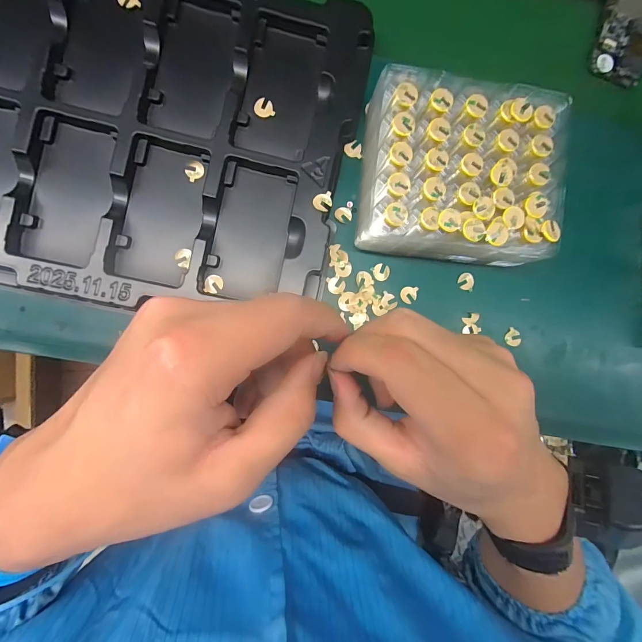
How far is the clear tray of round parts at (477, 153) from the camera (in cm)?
30.5
